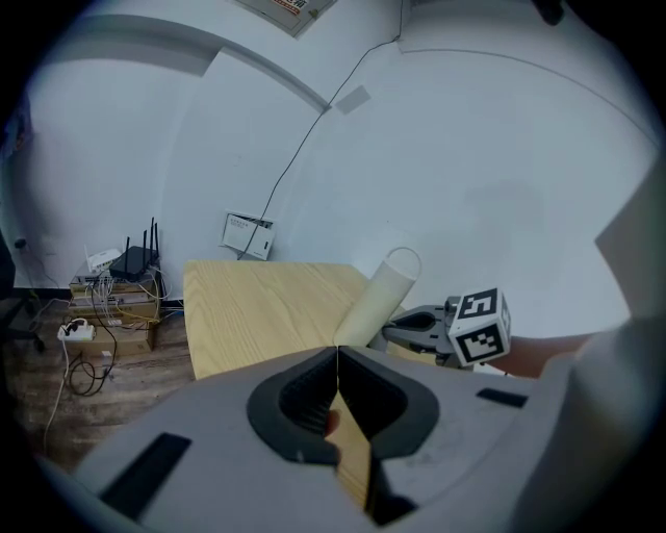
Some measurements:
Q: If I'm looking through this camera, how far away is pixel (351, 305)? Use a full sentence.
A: Measured from the camera, pixel (351, 305) is 16.6 inches away.
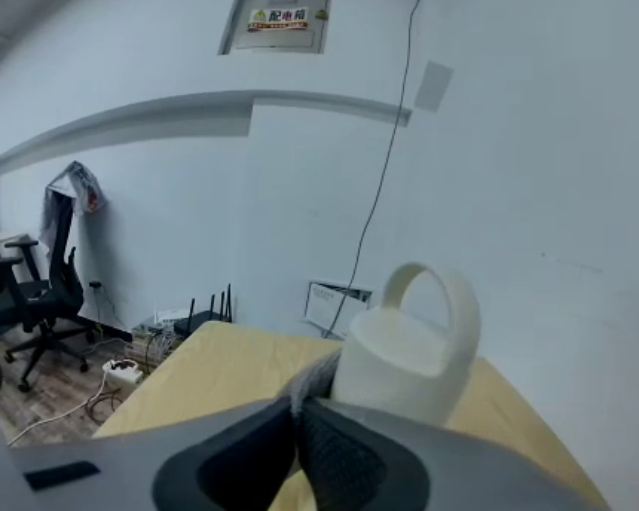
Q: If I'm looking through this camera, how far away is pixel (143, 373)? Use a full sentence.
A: Measured from the camera, pixel (143, 373) is 31.8 inches away.
